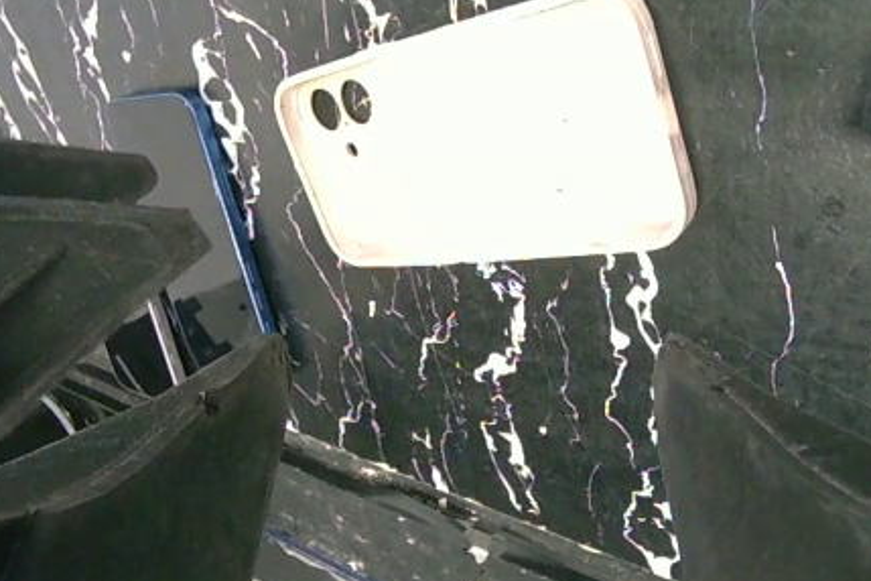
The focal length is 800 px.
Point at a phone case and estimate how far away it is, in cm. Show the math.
Location: (508, 135)
Edge pixels: (451, 24), (520, 258)
Apparent size = sqrt((520 - 451)**2 + (258 - 24)**2) = 244 px
Actual size ~ 7.9 cm
Distance from the camera = focal length * actual size / apparent size = 800 * 7.9 / 244 = 25.9 cm
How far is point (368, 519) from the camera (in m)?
0.41
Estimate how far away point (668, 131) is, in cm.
21.5
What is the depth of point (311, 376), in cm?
38.2
